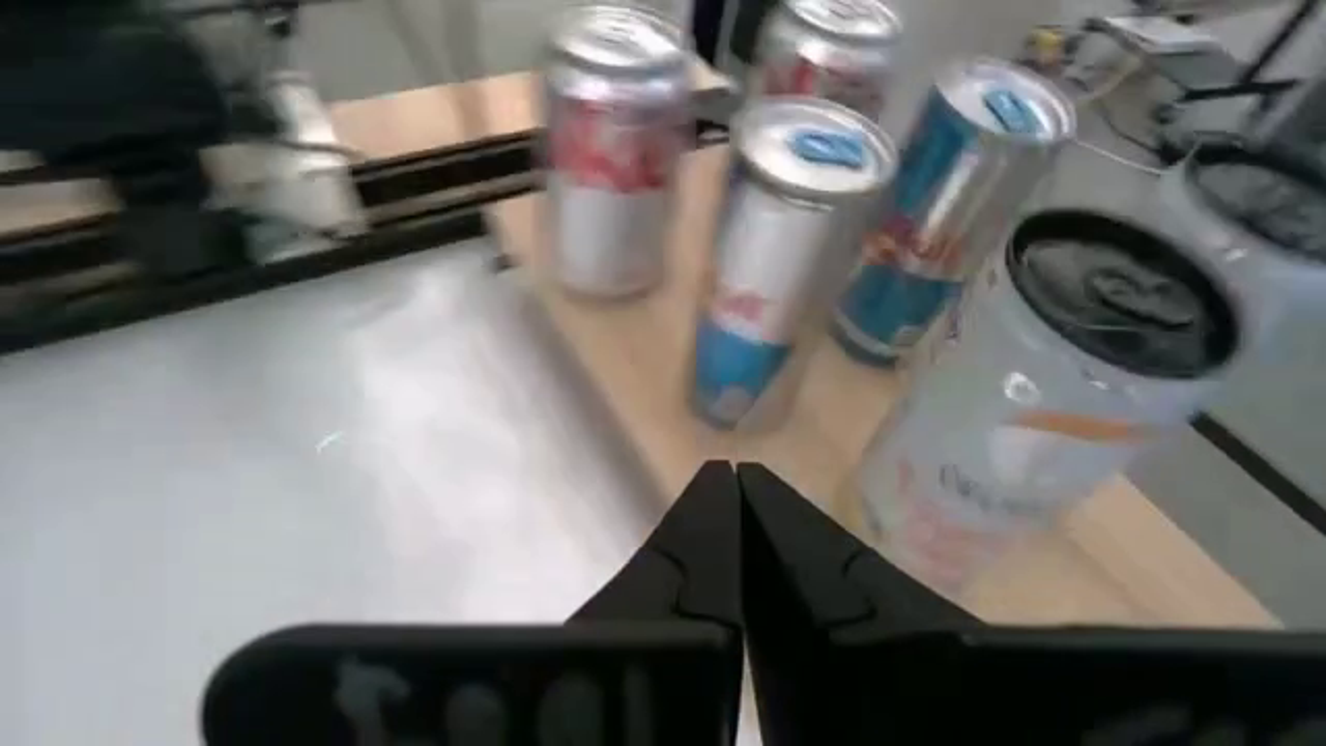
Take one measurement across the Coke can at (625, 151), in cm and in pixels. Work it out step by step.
Real span ~ 5.9 cm
Opposite edges: (545, 151), (686, 151)
Span in pixels = 686 - 545 = 141 px
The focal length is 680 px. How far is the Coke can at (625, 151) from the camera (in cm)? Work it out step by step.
Distance from the camera = focal length * real span / span in pixels = 680 * 5.9 / 141 = 28.5 cm
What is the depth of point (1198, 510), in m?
1.468
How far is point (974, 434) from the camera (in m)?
0.172
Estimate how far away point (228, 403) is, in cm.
34.2
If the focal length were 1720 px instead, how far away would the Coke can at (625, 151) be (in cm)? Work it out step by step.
Distance from the camera = focal length * real span / span in pixels = 1720 * 5.9 / 141 = 72.0 cm
